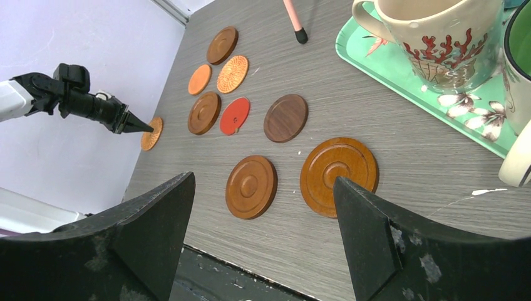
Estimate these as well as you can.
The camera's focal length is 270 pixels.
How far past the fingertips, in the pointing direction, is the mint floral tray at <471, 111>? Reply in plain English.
Close to 5.4 in.

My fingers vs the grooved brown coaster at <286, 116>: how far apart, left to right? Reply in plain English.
That's 1.4 in to the right.

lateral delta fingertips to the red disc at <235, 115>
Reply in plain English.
My estimate is 2.5 in to the left.

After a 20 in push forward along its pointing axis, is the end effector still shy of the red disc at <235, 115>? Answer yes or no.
No

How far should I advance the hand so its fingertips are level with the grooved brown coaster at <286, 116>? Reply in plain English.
I'd say 10.1 in.

